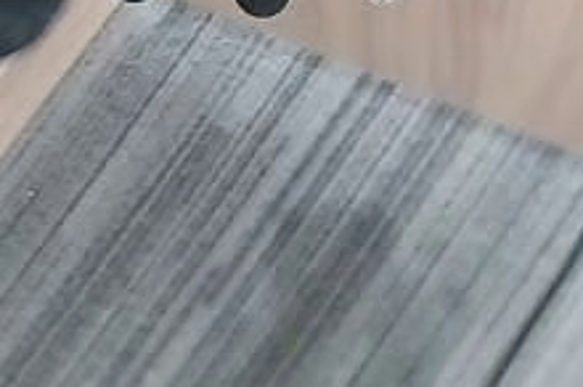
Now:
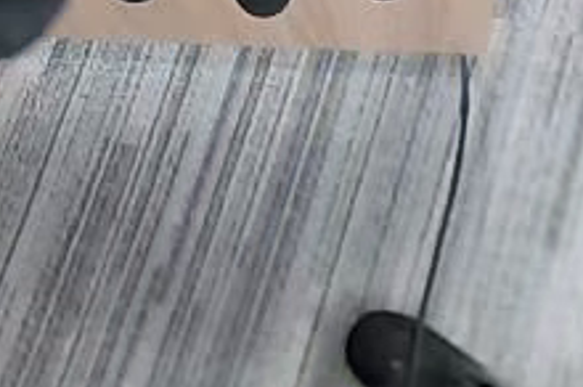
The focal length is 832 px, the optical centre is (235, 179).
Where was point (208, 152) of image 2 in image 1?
[301, 164]
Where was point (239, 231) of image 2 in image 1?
[308, 258]
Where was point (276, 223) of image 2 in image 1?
[346, 264]
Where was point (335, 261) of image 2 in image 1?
[394, 321]
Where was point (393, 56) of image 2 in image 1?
[519, 130]
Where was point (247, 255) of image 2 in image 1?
[308, 286]
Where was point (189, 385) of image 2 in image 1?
out of view
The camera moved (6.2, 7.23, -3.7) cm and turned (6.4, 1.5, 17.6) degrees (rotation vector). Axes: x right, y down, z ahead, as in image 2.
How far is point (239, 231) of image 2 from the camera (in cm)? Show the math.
In image 1: (308, 258)
Lens distortion: small
Without the rotation = (308, 258) rotated by (-6.4, -1.5, -17.6) degrees = (322, 328)
Parallax in y = 328 - 231 = 97 px
Pixels from centre = 328 - 179 = 149 px
Depth = (focal length * move down - pixels from centre * move ahead) / parallax = (832 * 7.23 - 149 * (-3.7)) / 97 = (6015.36 - (-551.3)) / 97 = 6566.66 / 97 = 67.7 cm
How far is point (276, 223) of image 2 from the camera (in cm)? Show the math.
In image 1: (346, 264)
Lens distortion: small
Without the rotation = (346, 264) rotated by (-6.4, -1.5, -17.6) degrees = (361, 322)
Parallax in y = 322 - 223 = 99 px
Pixels from centre = 322 - 179 = 143 px
Depth = (focal length * move down - pixels from centre * move ahead) / parallax = (832 * 7.23 - 143 * (-3.7)) / 99 = (6015.36 - (-529.1)) / 99 = 6544.46 / 99 = 66.1 cm
